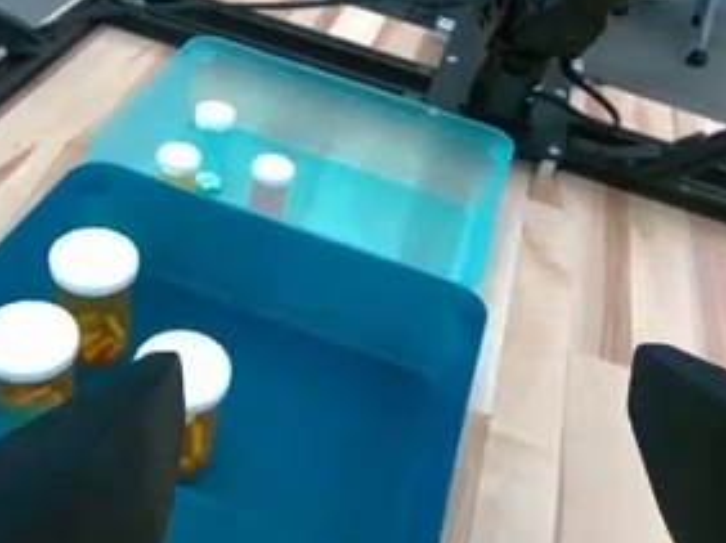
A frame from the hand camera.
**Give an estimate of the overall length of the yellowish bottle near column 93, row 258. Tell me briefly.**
Around 3.1 in, longest side.

